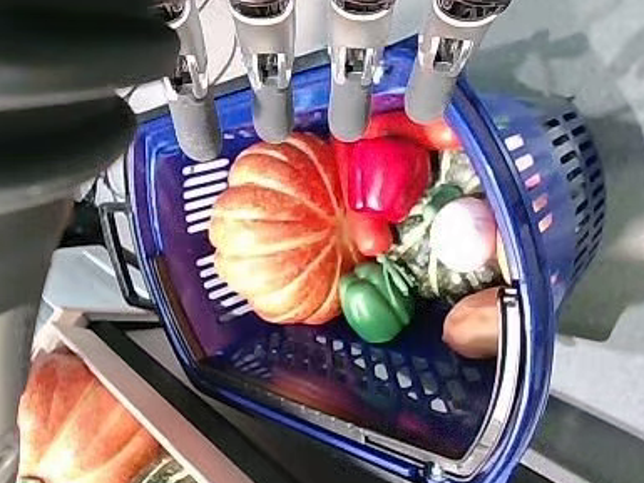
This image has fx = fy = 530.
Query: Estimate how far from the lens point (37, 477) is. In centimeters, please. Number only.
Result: 56.2
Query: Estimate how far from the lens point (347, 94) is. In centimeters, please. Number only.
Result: 17.4
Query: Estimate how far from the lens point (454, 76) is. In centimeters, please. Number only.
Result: 16.3
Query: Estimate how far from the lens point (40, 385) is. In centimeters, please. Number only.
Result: 59.0
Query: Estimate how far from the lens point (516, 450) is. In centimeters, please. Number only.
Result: 35.8
